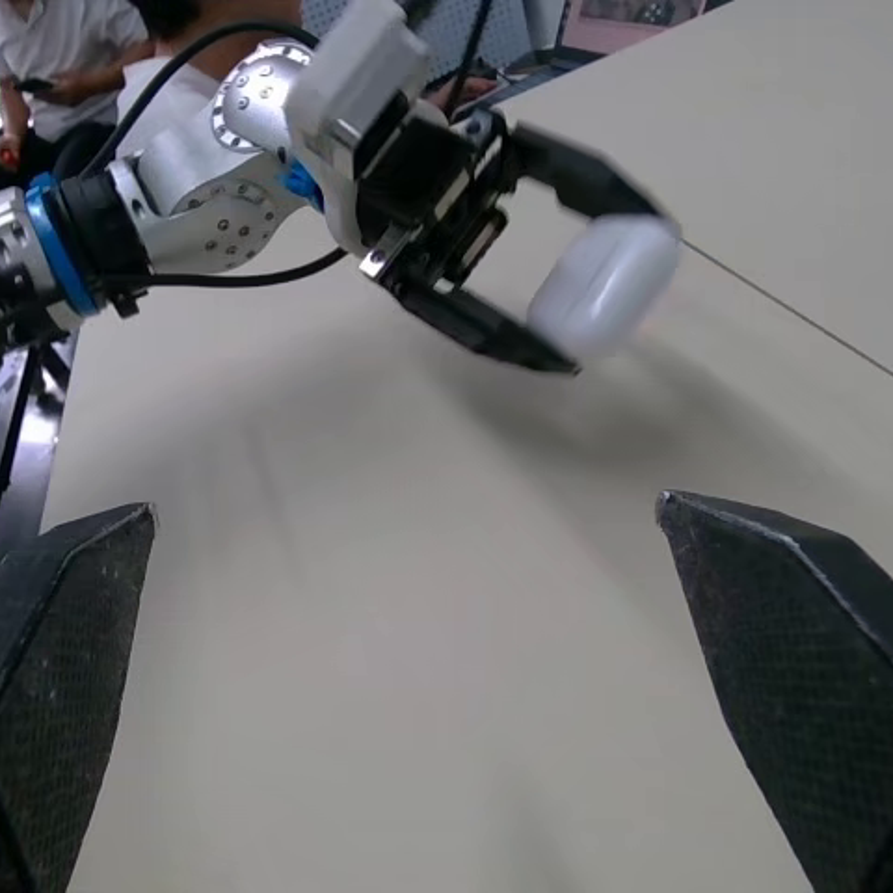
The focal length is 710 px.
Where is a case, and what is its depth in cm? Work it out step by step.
Pixel: (603, 283)
Opposite edges: (556, 347), (653, 218)
Span in the image = sqrt((653 - 556)^2 + (347 - 218)^2) = 161 px
True span ≈ 5.3 cm
Depth = focal length * true span / span in the image = 710 * 5.3 / 161 = 23.4 cm
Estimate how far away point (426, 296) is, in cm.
27.9
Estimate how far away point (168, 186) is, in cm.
31.8
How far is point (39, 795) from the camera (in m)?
0.064
